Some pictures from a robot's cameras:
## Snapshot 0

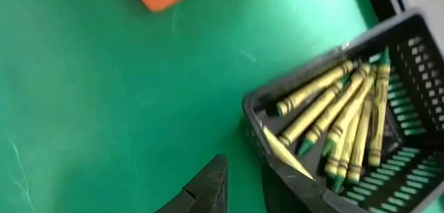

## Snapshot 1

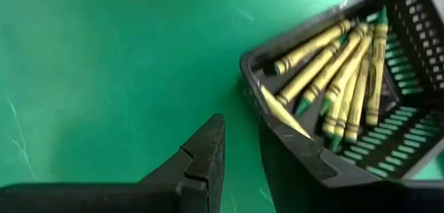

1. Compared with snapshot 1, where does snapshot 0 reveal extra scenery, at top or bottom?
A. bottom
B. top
B
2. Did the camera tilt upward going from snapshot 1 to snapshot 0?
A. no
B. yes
B
